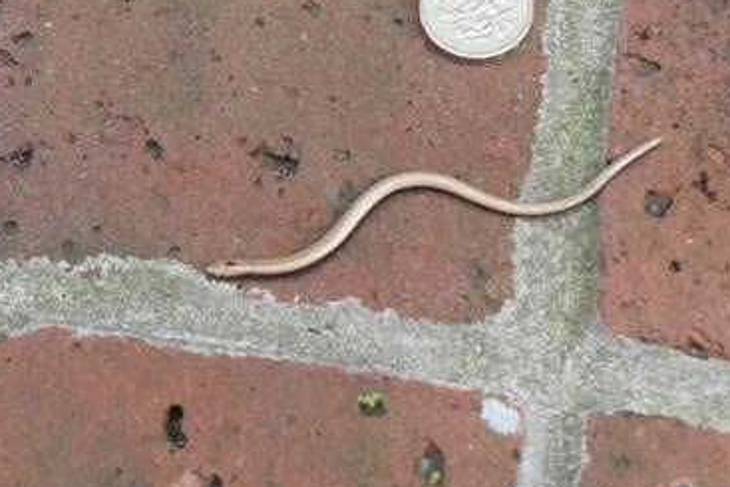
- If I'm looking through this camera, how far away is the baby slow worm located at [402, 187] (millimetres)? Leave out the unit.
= 359
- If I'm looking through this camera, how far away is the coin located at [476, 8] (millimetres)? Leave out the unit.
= 365
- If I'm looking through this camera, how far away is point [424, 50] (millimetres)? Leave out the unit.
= 367
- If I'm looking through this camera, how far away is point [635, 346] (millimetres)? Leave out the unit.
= 347
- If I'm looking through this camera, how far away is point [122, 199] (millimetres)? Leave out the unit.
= 362
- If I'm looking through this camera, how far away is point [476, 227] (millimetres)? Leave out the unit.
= 356
